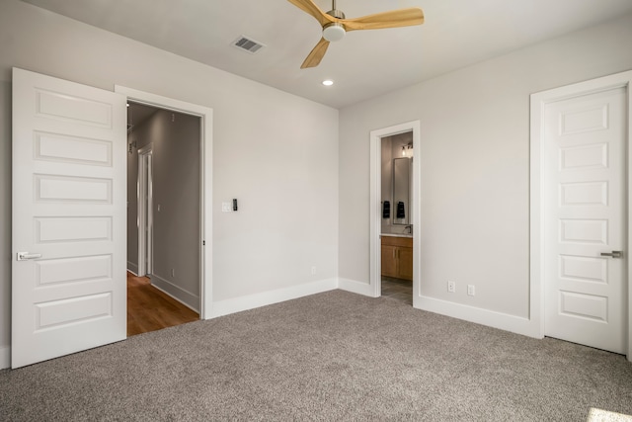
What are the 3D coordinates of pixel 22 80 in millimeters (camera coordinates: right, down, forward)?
(-2172, -964, 2443)

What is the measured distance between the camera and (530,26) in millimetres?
2809

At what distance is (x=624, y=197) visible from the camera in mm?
2732

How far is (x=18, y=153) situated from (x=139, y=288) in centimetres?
315

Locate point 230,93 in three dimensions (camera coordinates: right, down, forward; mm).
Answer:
(-989, -1361, 3828)

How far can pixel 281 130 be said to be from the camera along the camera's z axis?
14.4ft

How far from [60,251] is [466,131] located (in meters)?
4.00

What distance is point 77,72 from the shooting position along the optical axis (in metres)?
2.80

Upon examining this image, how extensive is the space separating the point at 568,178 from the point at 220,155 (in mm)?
3477

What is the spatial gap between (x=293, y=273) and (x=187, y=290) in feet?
4.53

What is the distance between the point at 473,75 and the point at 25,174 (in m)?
4.19

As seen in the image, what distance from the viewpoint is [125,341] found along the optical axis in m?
2.97

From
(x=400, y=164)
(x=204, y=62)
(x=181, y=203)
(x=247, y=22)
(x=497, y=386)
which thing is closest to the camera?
(x=497, y=386)

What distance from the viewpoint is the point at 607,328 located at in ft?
9.22

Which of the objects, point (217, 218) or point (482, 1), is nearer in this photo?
point (482, 1)

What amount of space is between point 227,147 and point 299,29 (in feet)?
5.05

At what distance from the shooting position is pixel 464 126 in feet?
12.0

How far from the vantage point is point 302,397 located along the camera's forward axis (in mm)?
2107

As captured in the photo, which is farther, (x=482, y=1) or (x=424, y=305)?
(x=424, y=305)

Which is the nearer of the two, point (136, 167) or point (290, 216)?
point (290, 216)

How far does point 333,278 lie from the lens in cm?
505

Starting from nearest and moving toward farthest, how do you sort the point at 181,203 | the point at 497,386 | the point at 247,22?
the point at 497,386 < the point at 247,22 < the point at 181,203

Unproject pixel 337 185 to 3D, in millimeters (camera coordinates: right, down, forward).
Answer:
(328, -396, 5102)
